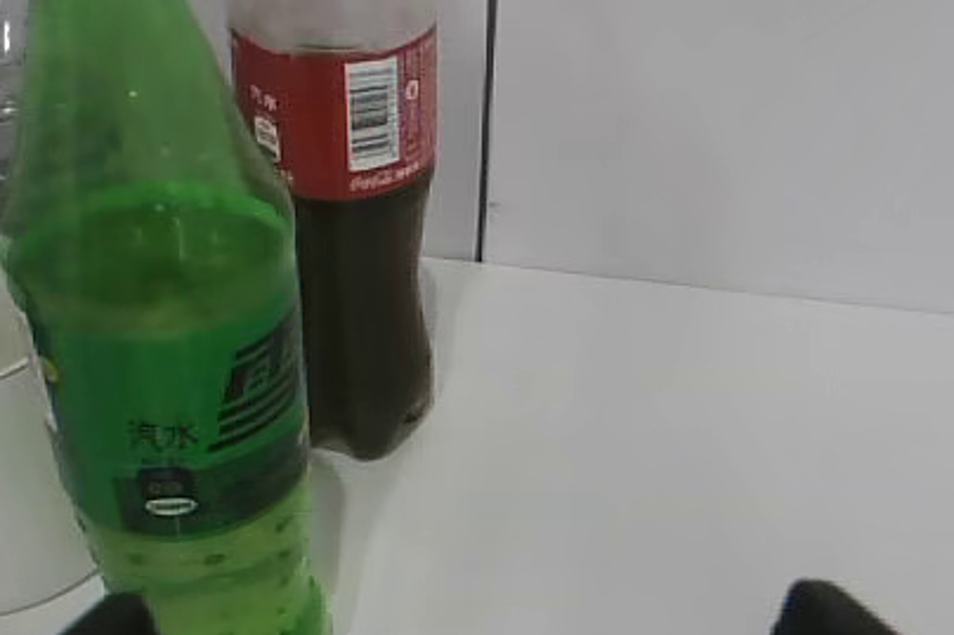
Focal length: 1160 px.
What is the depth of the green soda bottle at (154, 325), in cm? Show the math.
Actual size ≈ 4.9 cm
Endpoints: (31, 337), (301, 312)
Apparent size = √((301 − 31)² + (337 − 312)²) = 271 px
Depth = focal length × actual size ÷ apparent size = 1160 × 4.9 ÷ 271 = 21.0 cm
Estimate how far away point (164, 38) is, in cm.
19.5
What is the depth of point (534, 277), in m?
0.464
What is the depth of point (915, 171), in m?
0.418
